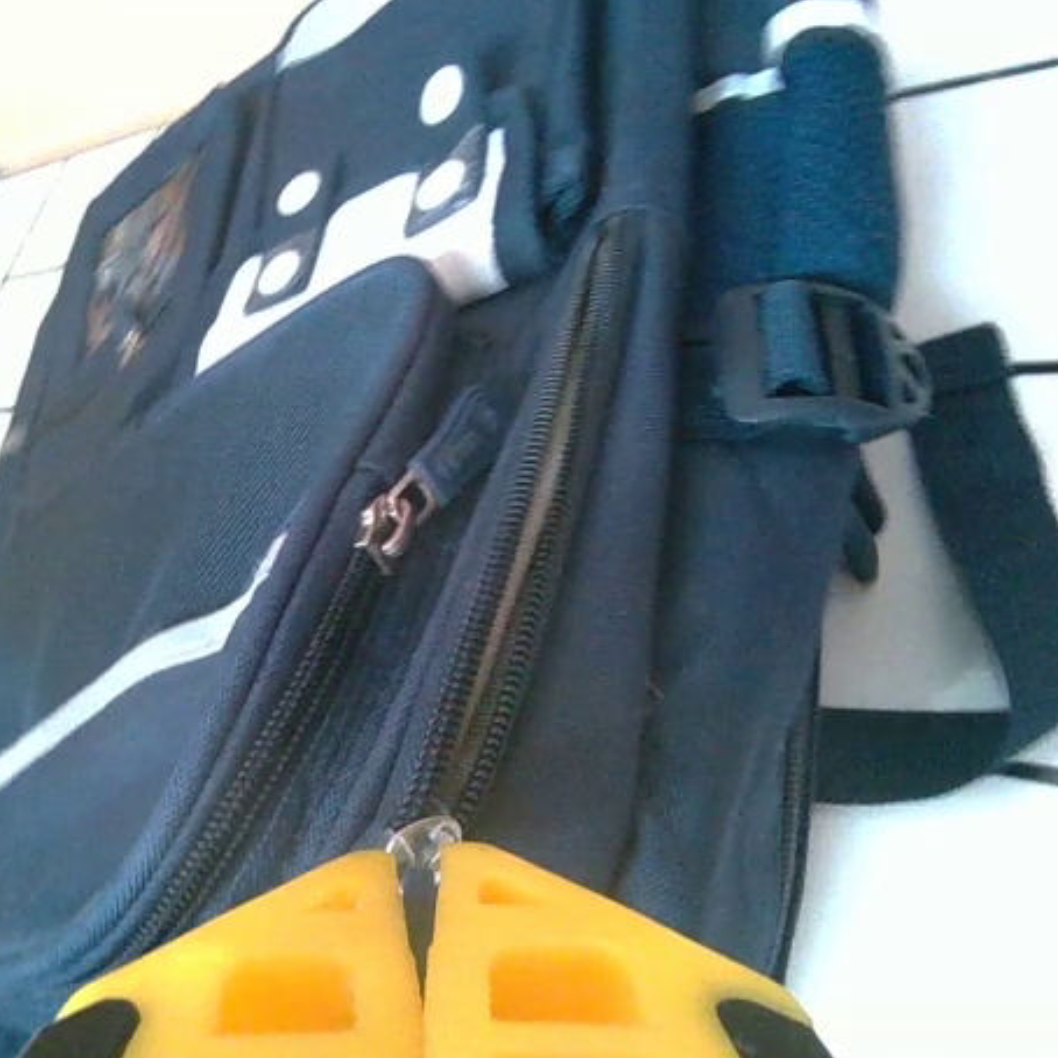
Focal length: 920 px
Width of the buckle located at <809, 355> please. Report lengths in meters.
Around 0.041m
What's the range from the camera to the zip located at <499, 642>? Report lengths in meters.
Around 0.130m
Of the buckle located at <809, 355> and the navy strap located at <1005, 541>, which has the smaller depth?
The buckle
